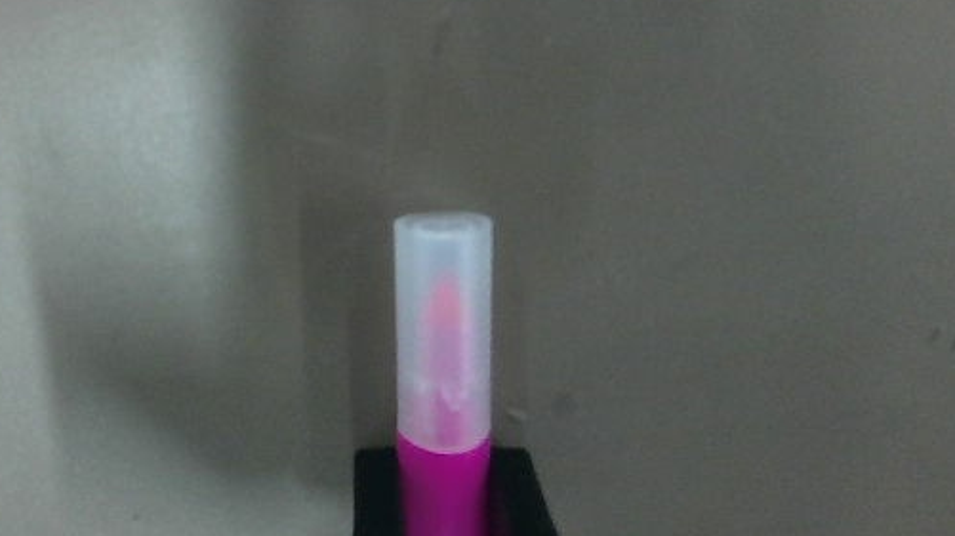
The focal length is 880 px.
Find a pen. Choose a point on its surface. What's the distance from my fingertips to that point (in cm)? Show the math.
Where the fingertips would meet: pixel (441, 505), depth ≈ 16.0 cm
Pen: pixel (441, 250), depth ≈ 13.7 cm
Ahead = object depth − fingertip depth = 13.7 − 16.0 = -2.3 cm
Right of the fingertips ≈ -0.2 cm
Down from the fingertips ≈ -4.8 cm
Total distance = √(ahead² + right² + down²) = √((-2.3)² + (-0.2)² + (-4.8)²) = 5.3 cm
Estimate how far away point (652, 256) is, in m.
0.152
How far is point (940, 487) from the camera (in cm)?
16.5
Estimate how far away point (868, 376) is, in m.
0.159
